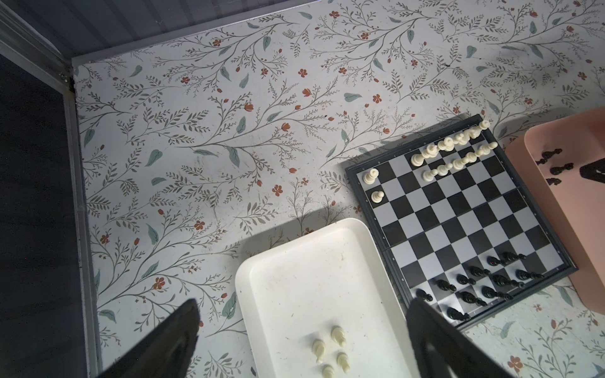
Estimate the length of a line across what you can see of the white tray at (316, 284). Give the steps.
Real size ≈ 19.3 cm
Edges: (247, 333), (395, 294)
Size in the image = √((395 - 247)² + (333 - 294)²) = 153 px
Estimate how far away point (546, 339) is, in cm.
29.5
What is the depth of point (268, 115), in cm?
37.0
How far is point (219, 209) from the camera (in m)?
0.329
